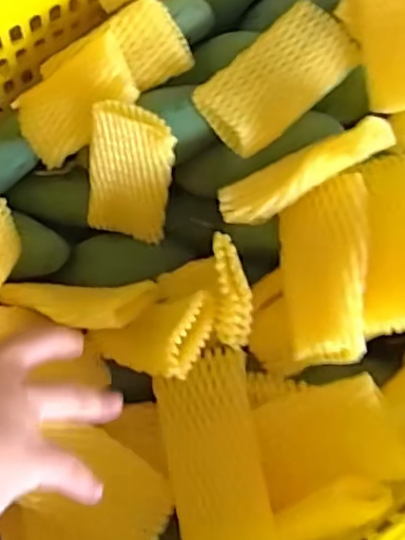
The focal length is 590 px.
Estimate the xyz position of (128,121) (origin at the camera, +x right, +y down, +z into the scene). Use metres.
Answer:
(-0.048, -0.095, 0.369)

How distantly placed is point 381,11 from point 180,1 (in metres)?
0.134

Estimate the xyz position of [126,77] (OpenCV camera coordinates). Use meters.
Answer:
(-0.051, -0.129, 0.382)

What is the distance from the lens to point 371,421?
1.151ft

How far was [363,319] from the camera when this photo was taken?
352mm

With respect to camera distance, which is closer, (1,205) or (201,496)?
(201,496)

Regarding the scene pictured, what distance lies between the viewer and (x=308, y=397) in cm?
37.0

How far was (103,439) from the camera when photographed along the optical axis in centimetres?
37.1

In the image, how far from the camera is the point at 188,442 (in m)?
0.376

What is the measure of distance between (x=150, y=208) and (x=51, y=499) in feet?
0.632

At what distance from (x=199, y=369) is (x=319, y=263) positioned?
0.325 ft

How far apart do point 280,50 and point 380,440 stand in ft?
0.799

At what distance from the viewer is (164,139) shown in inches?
14.60

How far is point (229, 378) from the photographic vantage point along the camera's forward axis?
37.6 centimetres

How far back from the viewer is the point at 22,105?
42.7cm

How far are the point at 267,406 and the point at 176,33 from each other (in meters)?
0.246

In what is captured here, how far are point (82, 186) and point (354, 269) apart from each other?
218 millimetres

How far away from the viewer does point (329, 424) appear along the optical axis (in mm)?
357

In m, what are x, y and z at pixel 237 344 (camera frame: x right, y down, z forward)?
(0.020, 0.042, 0.370)

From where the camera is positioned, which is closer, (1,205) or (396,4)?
(396,4)
